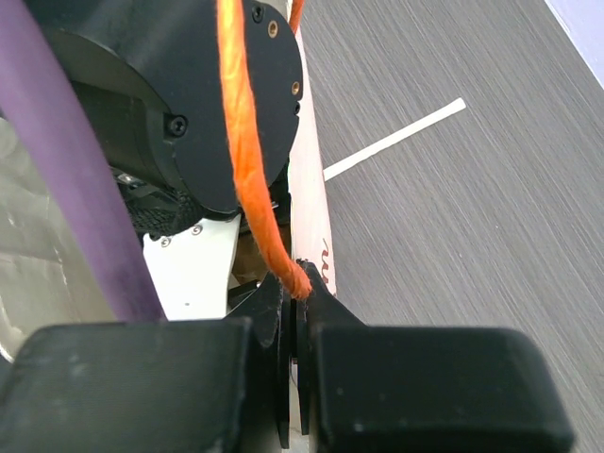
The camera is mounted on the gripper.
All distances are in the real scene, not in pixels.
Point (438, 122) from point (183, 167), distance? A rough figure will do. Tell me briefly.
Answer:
Looks like 44cm.
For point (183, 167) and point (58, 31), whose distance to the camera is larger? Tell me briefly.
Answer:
Point (183, 167), it's more distant.
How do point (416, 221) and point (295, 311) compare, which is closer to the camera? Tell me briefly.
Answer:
Point (295, 311) is closest.
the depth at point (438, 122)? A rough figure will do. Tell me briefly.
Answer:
The camera is 48cm from point (438, 122).
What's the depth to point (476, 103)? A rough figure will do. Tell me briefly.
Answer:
I'd estimate 49cm.
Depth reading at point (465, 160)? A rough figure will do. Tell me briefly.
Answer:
Its depth is about 47cm.
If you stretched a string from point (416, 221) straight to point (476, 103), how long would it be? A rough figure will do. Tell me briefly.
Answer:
It comes to 19cm.
